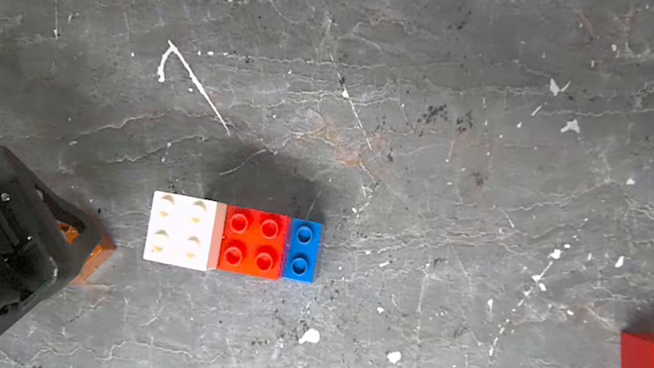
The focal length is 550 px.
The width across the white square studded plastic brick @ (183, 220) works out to 1.4 inches.
